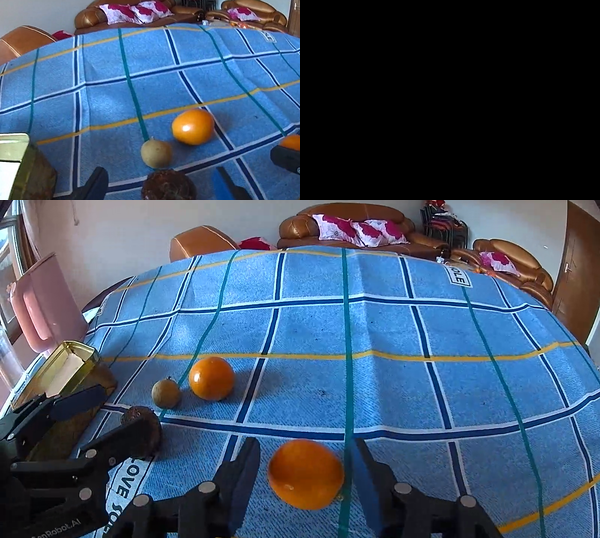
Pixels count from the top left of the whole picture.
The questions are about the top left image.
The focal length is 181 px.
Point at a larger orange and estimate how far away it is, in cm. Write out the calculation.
Location: (192, 125)
Endpoints: (171, 125), (214, 128)
Apparent size = √((214 - 171)² + (128 - 125)²) = 43 px
Real size ≈ 4.1 cm
Distance = focal length · real size / apparent size = 181 · 4.1 / 43 = 17.3 cm
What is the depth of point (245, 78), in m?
0.26
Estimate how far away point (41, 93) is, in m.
0.23
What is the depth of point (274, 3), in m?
2.56
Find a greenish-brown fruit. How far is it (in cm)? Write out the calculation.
Location: (156, 153)
Endpoints: (140, 150), (172, 158)
Apparent size = √((172 - 140)² + (158 - 150)²) = 33 px
Real size ≈ 2.8 cm
Distance = focal length · real size / apparent size = 181 · 2.8 / 33 = 15.4 cm
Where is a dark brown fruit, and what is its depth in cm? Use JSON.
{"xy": [168, 196], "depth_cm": 11.7}
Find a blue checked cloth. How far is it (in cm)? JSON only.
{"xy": [253, 69], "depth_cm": 27.1}
